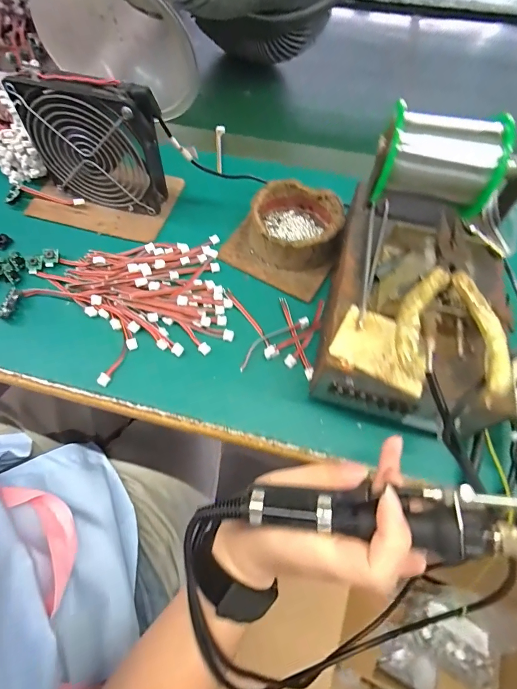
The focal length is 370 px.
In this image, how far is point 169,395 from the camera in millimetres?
295

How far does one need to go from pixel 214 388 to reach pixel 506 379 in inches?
7.46

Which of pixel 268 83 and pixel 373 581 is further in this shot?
pixel 268 83

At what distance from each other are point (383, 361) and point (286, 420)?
0.303ft

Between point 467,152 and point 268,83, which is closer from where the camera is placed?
point 467,152

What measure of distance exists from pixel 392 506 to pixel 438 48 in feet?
2.31

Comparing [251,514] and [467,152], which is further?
[467,152]

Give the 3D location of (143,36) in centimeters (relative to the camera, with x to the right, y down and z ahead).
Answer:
(-14.8, -39.3, 42.5)

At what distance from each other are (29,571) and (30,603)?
2.6cm

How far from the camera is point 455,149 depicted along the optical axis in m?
0.26

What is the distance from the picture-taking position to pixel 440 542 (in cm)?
20.1

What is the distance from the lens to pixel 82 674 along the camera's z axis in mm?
293

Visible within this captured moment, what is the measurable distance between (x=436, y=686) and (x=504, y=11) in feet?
3.94

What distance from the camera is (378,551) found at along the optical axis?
0.639 ft

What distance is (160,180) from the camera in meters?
0.34

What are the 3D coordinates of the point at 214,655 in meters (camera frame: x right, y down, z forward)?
(-0.030, 0.194, 0.256)

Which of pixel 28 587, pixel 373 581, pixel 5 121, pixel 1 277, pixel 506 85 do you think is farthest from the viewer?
pixel 506 85

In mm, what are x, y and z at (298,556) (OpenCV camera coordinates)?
(20, 112, 216)

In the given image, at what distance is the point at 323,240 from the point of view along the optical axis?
313mm

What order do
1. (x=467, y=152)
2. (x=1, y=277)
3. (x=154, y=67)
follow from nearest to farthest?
(x=467, y=152)
(x=1, y=277)
(x=154, y=67)

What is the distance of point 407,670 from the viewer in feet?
2.58

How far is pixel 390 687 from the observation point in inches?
30.87

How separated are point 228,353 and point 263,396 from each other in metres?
0.04
